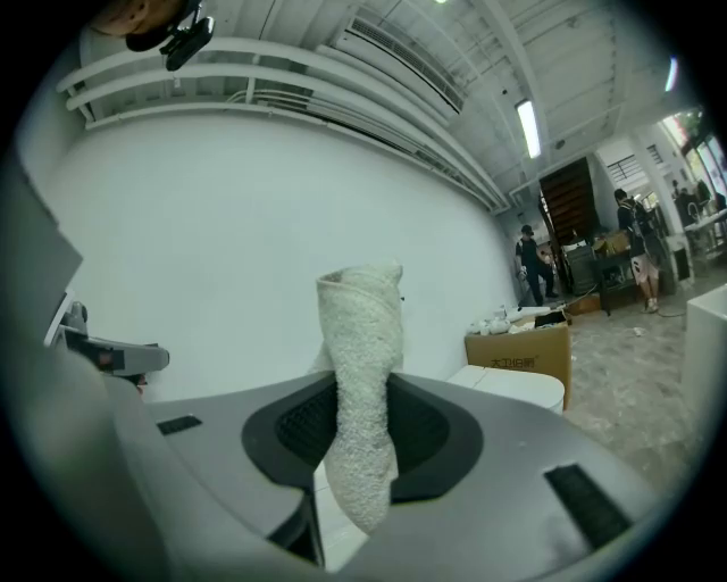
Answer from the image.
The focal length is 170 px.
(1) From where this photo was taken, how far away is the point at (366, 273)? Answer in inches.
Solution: 4.4 inches
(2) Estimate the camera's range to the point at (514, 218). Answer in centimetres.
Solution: 367.9 centimetres
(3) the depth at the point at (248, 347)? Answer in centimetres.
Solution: 60.7 centimetres
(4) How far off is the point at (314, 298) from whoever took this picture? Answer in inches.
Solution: 32.0 inches
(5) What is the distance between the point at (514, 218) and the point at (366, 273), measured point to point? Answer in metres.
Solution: 5.790 metres
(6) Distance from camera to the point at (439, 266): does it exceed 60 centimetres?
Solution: yes
